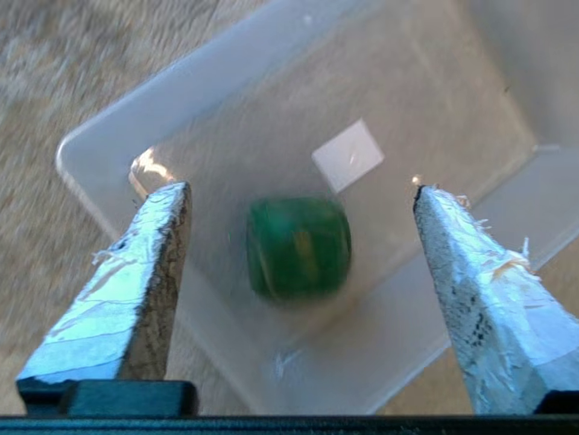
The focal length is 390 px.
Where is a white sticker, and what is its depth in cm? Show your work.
Position in the image: (348, 155)
Edges: (322, 174), (373, 139)
Apparent size = √((373 - 322)² + (174 - 139)²) = 62 px
Physical size ≈ 4.3 cm
Depth = focal length × physical size / apparent size = 390 × 4.3 / 62 = 27.0 cm
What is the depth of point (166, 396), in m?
0.062
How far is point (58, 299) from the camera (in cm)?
22.0
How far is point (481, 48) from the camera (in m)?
0.268
